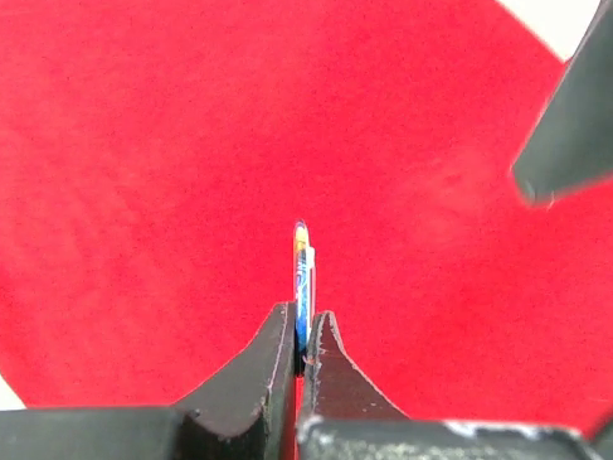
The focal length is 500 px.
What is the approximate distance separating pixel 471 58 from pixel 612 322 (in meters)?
0.236

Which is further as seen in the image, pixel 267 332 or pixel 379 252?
pixel 379 252

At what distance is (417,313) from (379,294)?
32 mm

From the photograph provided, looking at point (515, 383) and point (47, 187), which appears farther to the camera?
point (47, 187)

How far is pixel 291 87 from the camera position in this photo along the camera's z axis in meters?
0.405

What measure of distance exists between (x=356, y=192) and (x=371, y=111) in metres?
0.067

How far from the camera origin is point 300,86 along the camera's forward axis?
1.329ft

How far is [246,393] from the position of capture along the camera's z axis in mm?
82

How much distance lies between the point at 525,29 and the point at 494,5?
3.3cm

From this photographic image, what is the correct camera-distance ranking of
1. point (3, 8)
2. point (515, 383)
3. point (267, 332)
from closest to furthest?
point (267, 332) → point (515, 383) → point (3, 8)

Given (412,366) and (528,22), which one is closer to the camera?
(412,366)

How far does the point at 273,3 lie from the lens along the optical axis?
417 millimetres

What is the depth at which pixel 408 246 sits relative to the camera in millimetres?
382

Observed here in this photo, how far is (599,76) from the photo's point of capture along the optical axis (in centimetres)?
14.0

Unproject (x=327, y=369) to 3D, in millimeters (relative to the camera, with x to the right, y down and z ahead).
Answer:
(4, 27, 93)

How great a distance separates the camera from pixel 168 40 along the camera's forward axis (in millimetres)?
415

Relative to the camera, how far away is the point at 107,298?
381 mm

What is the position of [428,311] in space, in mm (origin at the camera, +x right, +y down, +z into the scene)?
(94, 63, 373)

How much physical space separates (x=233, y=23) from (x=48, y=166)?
0.188 m

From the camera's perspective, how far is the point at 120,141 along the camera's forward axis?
0.402 meters

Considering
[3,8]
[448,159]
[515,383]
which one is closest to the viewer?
[515,383]

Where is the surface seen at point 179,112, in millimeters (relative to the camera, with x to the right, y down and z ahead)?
(-101, -93, 404)

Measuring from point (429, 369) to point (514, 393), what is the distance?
2.62 inches
